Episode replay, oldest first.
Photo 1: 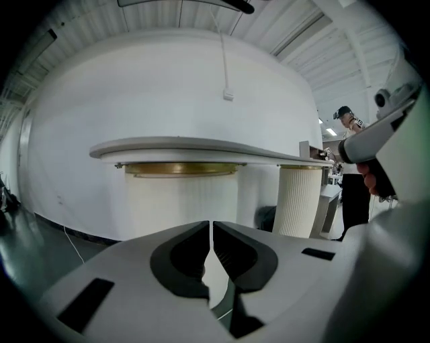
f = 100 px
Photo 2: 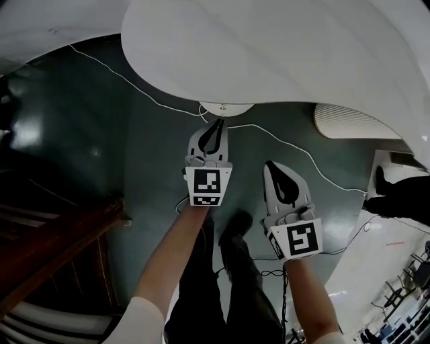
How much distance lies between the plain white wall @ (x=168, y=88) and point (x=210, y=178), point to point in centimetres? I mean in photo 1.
In the real scene, the plain white wall @ (x=168, y=88) and point (x=210, y=178) are separated by 88 centimeters, point to point.

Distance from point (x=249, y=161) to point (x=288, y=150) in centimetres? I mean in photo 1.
The straight-line distance between point (x=288, y=150) and point (x=249, y=161) is 113 centimeters.

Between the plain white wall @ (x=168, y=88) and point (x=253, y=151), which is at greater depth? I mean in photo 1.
From the camera's viewpoint, the farther of the plain white wall @ (x=168, y=88) and point (x=253, y=151) is the plain white wall @ (x=168, y=88).

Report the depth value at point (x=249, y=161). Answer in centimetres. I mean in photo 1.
The distance from the camera to point (x=249, y=161) is 19 centimeters.

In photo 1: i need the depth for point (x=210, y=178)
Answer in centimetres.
From the look of it, point (x=210, y=178) is 21 centimeters from the camera.

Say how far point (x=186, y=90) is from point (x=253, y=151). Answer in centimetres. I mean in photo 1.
distance from point (x=186, y=90) to point (x=253, y=151) is roughly 85 centimeters

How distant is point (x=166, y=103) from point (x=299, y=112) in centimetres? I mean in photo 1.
The real-world distance between point (x=299, y=112) and point (x=166, y=103) is approximately 168 centimeters.

